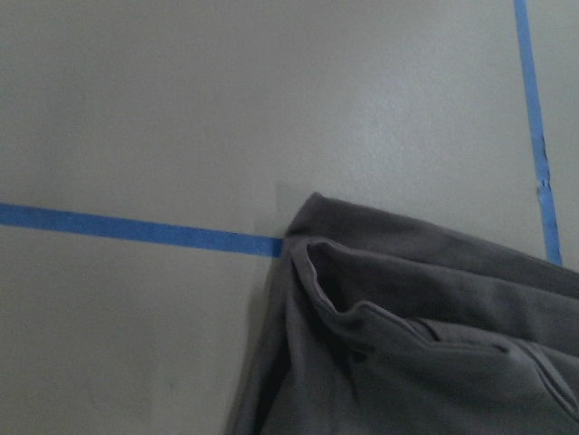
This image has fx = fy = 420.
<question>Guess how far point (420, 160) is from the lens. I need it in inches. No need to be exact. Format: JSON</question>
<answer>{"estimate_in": 9}</answer>
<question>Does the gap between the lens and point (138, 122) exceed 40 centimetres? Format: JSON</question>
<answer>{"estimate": false}</answer>
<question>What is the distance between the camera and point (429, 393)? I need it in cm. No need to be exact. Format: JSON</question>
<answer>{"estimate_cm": 19}</answer>
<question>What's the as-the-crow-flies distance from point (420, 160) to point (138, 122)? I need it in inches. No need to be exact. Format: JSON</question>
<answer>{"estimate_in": 6}</answer>
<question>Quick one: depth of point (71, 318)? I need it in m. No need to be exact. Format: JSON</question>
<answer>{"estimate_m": 0.18}</answer>
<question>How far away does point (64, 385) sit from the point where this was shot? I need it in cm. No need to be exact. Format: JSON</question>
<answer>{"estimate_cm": 17}</answer>
